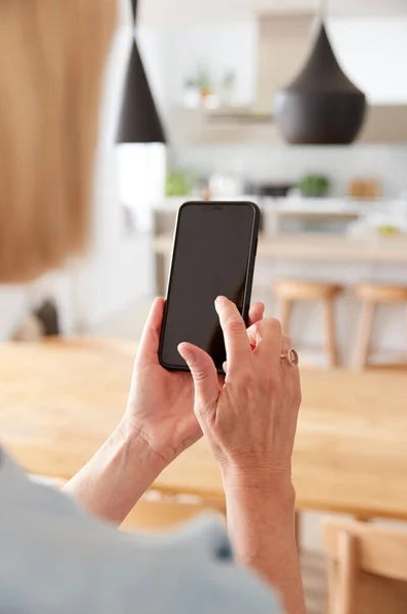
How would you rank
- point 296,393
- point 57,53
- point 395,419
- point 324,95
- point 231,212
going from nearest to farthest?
point 57,53, point 296,393, point 231,212, point 395,419, point 324,95

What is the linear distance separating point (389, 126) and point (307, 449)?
15.8 feet

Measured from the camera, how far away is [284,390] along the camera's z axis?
85cm

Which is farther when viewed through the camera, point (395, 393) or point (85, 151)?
point (395, 393)

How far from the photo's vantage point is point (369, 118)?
576 centimetres

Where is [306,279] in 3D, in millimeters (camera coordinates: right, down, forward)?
(627, -166, 4337)

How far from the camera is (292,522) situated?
0.78 meters

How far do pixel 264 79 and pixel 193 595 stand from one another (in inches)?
189

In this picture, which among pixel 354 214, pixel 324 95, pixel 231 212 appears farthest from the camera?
pixel 354 214

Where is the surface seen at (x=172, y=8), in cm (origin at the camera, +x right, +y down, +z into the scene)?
(-19, -188, 450)

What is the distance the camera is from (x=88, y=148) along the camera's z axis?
1.58 feet

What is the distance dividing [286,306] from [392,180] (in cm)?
335

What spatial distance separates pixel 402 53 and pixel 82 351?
17.6 feet

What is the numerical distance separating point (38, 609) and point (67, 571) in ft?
0.07

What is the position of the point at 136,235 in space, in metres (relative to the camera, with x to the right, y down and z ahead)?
(-0.64, -0.68, 6.80)

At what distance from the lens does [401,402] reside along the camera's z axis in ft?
5.82

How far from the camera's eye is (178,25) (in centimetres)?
496

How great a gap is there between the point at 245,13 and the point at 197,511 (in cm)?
397

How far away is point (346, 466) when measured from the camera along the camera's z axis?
1.43 m

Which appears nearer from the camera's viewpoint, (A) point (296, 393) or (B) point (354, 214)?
(A) point (296, 393)

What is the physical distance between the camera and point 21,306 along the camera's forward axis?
4.48 metres

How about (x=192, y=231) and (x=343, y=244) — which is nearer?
(x=192, y=231)

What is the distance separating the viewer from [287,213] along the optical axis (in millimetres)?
6435
